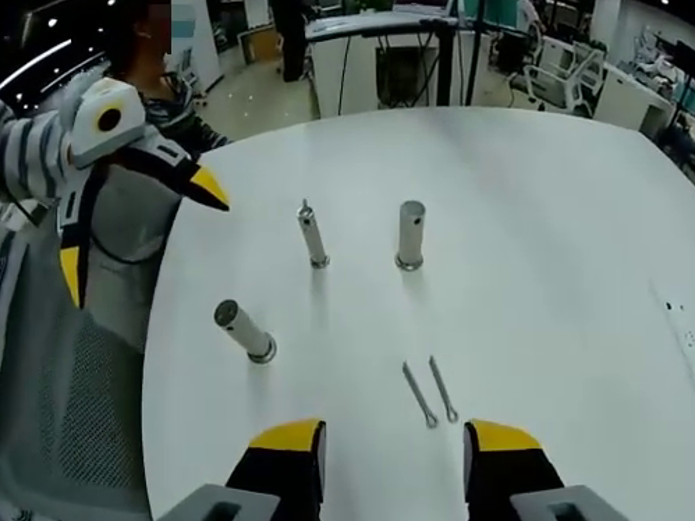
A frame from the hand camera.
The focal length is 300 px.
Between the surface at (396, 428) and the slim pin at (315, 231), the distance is 16.3 cm.
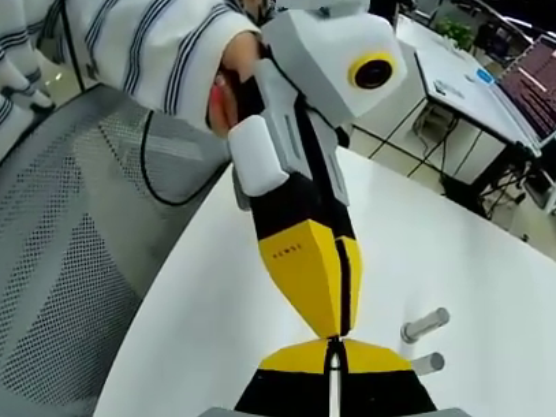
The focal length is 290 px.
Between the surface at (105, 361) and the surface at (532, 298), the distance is 68.8 cm.
